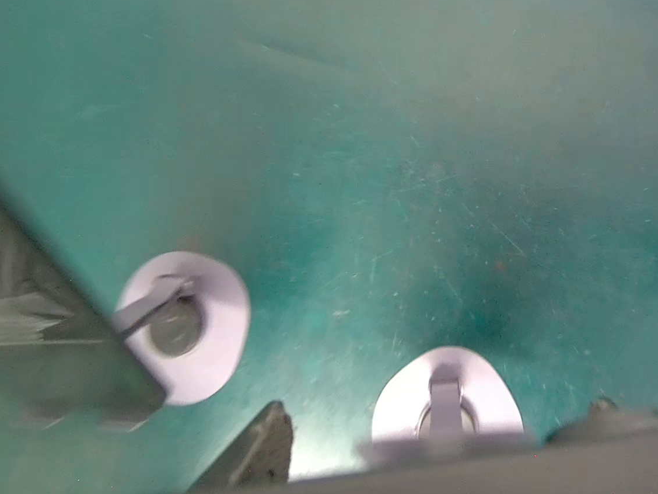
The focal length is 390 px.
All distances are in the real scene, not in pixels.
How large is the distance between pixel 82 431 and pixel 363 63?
10.86 inches

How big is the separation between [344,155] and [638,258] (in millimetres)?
193

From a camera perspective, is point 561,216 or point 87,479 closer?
point 561,216

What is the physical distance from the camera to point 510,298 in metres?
0.224

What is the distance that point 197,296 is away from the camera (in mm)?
275

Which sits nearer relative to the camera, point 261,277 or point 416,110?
point 416,110

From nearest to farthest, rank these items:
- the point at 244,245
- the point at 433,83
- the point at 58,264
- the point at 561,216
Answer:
the point at 58,264
the point at 561,216
the point at 433,83
the point at 244,245

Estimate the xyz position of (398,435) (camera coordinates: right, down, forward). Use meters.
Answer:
(0.043, 0.103, 0.237)

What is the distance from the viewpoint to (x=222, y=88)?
283 mm

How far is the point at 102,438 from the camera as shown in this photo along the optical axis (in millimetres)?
287

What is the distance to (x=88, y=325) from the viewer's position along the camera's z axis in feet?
0.542

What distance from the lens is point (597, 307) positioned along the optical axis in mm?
209

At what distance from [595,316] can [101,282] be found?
1.022 ft

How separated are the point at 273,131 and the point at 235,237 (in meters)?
0.069

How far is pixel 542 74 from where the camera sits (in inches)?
8.81

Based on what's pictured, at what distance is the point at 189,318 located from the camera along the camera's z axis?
27.2 centimetres

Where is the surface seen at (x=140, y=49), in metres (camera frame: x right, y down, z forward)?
(-0.127, -0.130, 0.301)

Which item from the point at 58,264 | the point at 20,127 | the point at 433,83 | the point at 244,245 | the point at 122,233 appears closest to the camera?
the point at 58,264

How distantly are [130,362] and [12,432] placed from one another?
0.175 m

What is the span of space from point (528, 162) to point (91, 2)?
32.5 cm

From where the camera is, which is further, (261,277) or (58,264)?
(261,277)

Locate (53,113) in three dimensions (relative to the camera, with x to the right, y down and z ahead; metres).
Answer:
(-0.183, -0.088, 0.315)

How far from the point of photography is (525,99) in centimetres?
22.6
